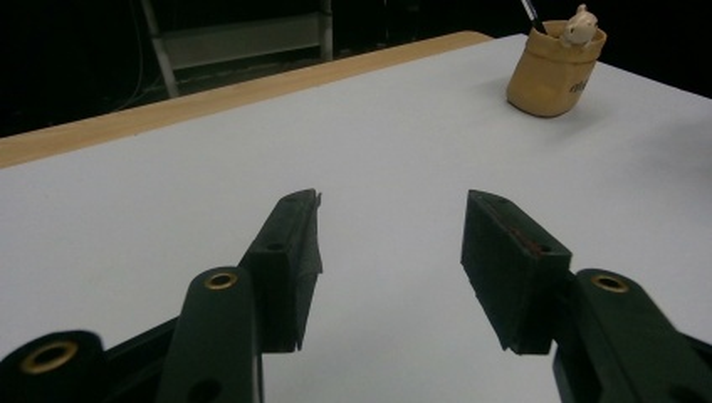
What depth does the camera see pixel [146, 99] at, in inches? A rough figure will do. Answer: 64
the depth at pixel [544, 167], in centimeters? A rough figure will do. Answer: 33
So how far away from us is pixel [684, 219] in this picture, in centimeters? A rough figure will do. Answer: 28
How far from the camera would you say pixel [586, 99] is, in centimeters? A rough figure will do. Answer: 43
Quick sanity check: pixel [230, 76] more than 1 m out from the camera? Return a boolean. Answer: True
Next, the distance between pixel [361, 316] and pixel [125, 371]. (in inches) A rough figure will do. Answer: 6
